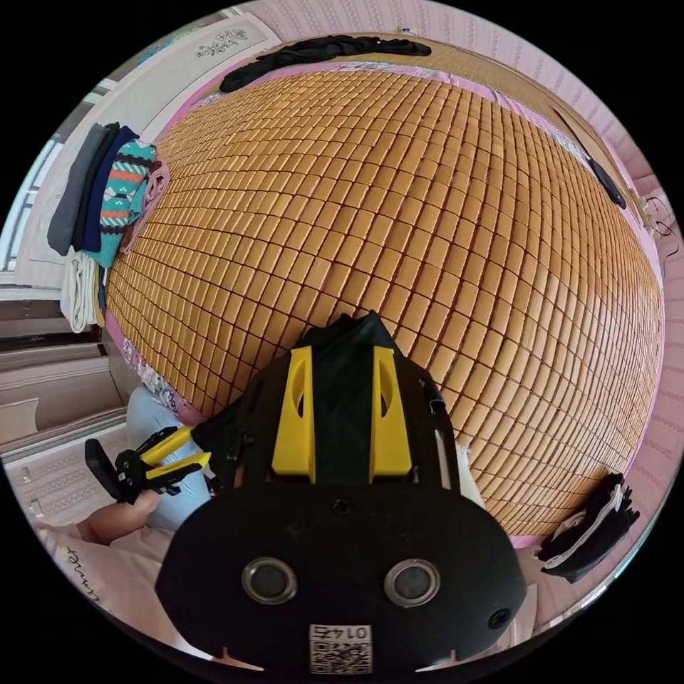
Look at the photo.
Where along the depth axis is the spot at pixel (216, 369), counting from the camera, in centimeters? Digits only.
27

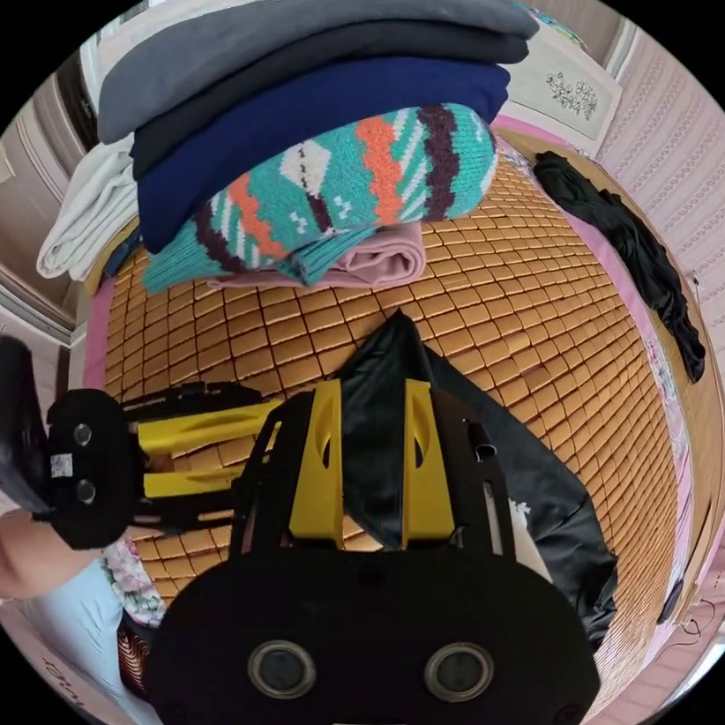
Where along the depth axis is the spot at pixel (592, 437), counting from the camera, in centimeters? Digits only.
24

